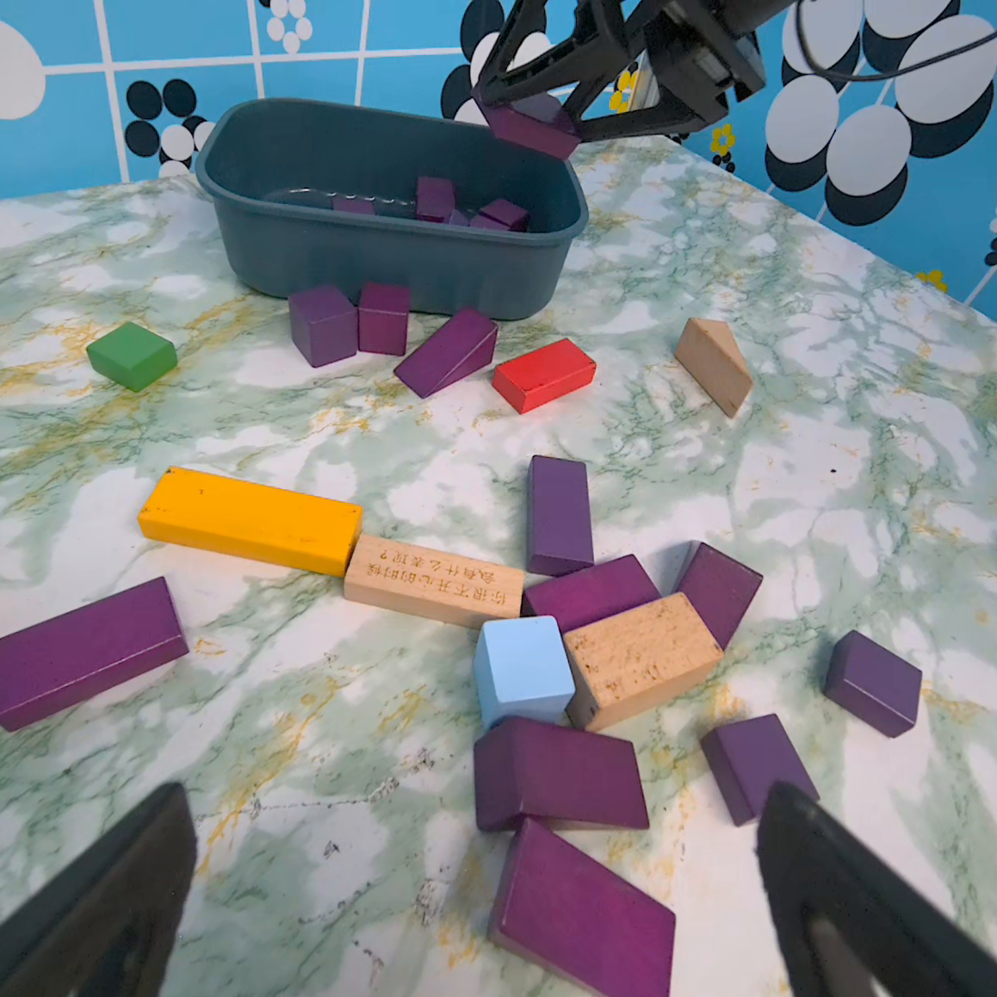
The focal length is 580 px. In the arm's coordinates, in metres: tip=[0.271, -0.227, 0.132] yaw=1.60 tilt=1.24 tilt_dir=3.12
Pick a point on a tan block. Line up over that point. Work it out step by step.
Tan block: at (646, 654)
Where the gripper would land: (411, 940)
Gap right in the picture ≈ 0.083 m
Gap up in the picture ≈ 0.081 m
Picture right, in the arm's axes = (cos(yaw), sin(yaw)) = (cos(1.60), sin(1.60)) = (-0.029, 1.000)
Picture up, in the arm's axes = (-sin(yaw), cos(yaw)) = (-1.000, -0.029)
Move = gap right * picture right + gap up * picture up = 0.083 * (-0.029, 1.000) + 0.081 * (-1.000, -0.029) = (-0.083, 0.081) m
Goal = tip + move = (0.271, -0.227) + (-0.083, 0.081) = (0.188, -0.146) m
Distance to move = sqrt((-0.083)^2 + 0.081^2) = 0.116 m
Lined up to begin with (within 0.02 m)? 0.116 >= 0.02, so no
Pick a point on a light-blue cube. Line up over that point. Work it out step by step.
Light-blue cube: at (525, 679)
Where the gripper would land: (411, 940)
Gap right in the picture ≈ 0.035 m
Gap up in the picture ≈ 0.068 m
Picture right, in the arm's axes = (cos(yaw), sin(yaw)) = (cos(1.60), sin(1.60)) = (-0.029, 1.000)
Picture up, in the arm's axes = (-sin(yaw), cos(yaw)) = (-1.000, -0.029)
Move = gap right * picture right + gap up * picture up = 0.035 * (-0.029, 1.000) + 0.068 * (-1.000, -0.029) = (-0.069, 0.033) m
Goal = tip + move = (0.271, -0.227) + (-0.069, 0.033) = (0.202, -0.194) m
Distance to move = sqrt((-0.069)^2 + 0.033^2) = 0.076 m
Lined up to begin with (within 0.02 m)? 0.076 >= 0.02, so no
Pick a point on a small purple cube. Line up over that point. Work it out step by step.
Small purple cube: at (876, 679)
Where the gripper would land: (411, 940)
Gap right in the picture ≈ 0.191 m
Gap up in the picture ≈ 0.084 m
Picture right, in the arm's axes = (cos(yaw), sin(yaw)) = (cos(1.60), sin(1.60)) = (-0.029, 1.000)
Picture up, in the arm's axes = (-sin(yaw), cos(yaw)) = (-1.000, -0.029)
Move = gap right * picture right + gap up * picture up = 0.191 * (-0.029, 1.000) + 0.084 * (-1.000, -0.029) = (-0.090, 0.189) m
Goal = tip + move = (0.271, -0.227) + (-0.090, 0.189) = (0.181, -0.038) m
Distance to move = sqrt((-0.090)^2 + 0.189^2) = 0.209 m
Lined up to begin with (within 0.02 m)? 0.209 >= 0.02, so no
